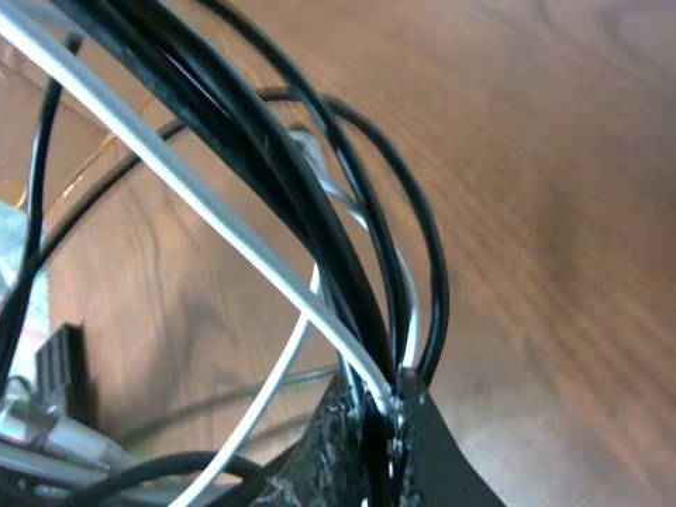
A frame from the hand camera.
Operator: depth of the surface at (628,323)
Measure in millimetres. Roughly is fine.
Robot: 260
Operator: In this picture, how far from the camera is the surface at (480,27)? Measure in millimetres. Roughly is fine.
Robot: 437
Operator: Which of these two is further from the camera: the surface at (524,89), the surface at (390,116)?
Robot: surface at (390,116)
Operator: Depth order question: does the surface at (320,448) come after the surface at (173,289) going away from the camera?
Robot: No.
